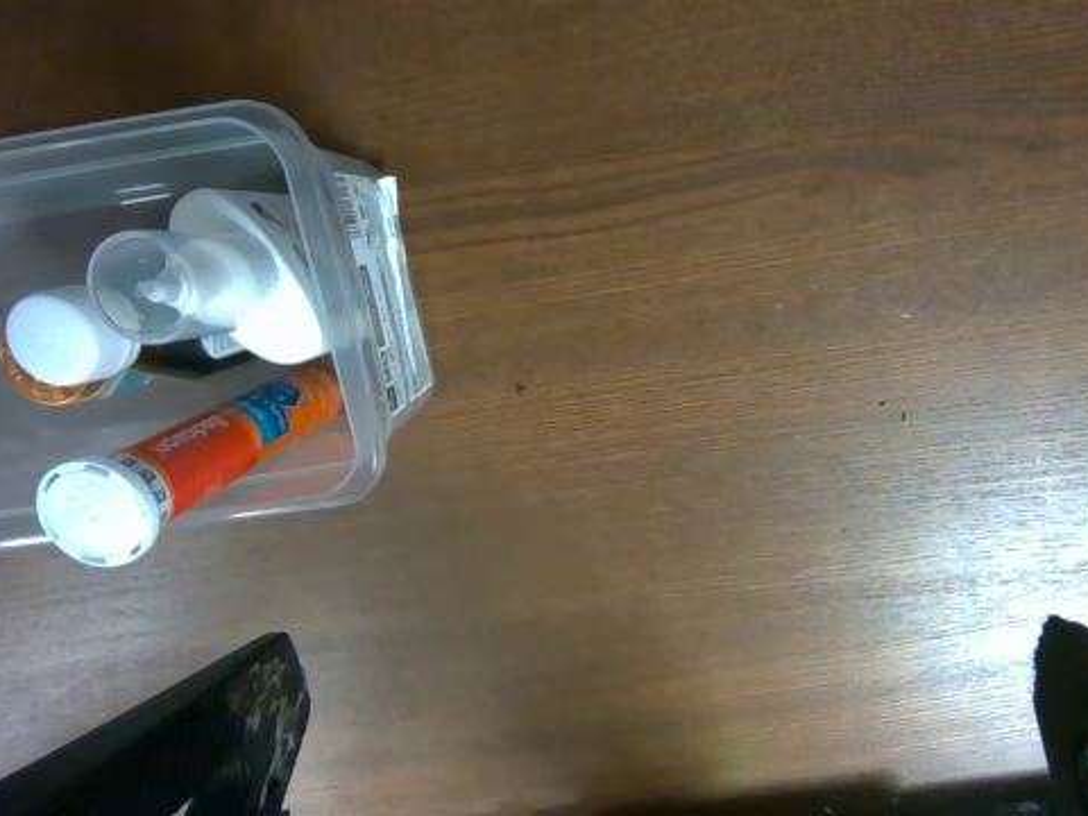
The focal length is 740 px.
<question>Say how far the container at pixel x=119, y=189 is from the bottle at pixel x=200, y=279. A rough figure will do.</question>
<answer>Roughly 7 inches.</answer>
<question>narrower than 1 inch, the bottle at pixel x=200, y=279? (Y/N)</question>
<answer>N</answer>
